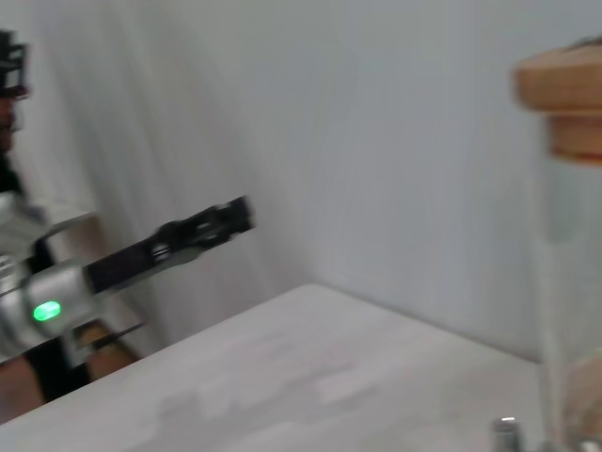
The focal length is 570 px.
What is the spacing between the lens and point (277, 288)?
1091 mm

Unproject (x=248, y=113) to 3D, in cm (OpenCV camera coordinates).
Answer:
(-9.8, -19.1, 95.5)

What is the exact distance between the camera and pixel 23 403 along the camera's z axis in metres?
2.322

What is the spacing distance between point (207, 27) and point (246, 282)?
0.506m

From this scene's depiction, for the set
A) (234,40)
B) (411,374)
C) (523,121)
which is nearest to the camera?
(523,121)

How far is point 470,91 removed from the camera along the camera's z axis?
58.7 cm

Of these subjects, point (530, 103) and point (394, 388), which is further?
point (394, 388)

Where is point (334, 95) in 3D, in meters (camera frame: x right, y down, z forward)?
(0.036, -0.177, 0.763)

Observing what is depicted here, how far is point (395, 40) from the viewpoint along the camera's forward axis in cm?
64.4

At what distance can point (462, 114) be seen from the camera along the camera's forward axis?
605 mm

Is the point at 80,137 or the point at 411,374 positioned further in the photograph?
the point at 80,137

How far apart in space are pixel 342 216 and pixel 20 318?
0.483m

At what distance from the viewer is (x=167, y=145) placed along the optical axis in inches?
50.34

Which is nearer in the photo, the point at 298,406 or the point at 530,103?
the point at 530,103

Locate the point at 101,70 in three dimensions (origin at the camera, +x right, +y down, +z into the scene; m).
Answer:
(-0.522, -0.398, 1.454)

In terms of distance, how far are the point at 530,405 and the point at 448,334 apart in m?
0.168

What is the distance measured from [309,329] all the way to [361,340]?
95 mm

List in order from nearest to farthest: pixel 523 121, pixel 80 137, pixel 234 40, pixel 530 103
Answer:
pixel 530 103, pixel 523 121, pixel 234 40, pixel 80 137

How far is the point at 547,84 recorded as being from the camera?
193 mm

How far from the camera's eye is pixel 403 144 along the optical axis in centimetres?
69.0

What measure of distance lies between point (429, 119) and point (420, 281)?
0.223 meters

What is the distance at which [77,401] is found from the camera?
2.643 feet

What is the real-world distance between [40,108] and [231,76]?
4.468 ft
